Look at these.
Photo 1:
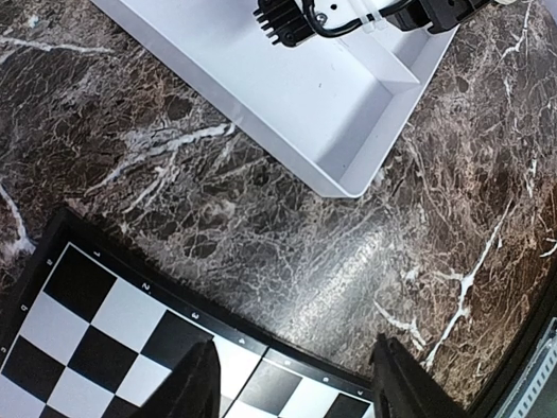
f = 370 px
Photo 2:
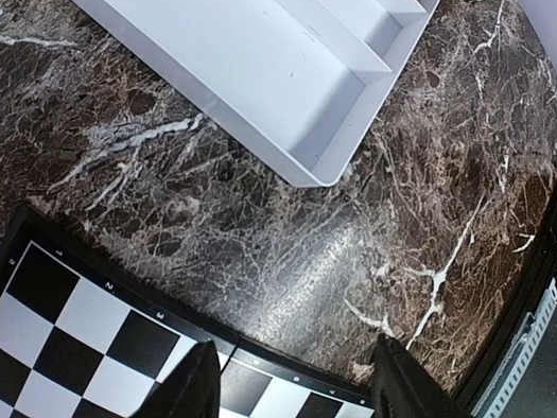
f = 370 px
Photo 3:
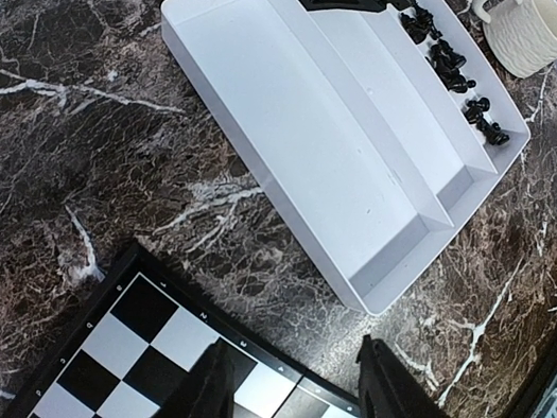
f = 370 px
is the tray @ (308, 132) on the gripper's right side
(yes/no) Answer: Yes
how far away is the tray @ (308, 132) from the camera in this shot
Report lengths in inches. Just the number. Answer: 11.0
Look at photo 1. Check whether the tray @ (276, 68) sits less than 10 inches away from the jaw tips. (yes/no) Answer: Yes
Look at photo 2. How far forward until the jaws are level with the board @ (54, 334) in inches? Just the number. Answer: 1.5
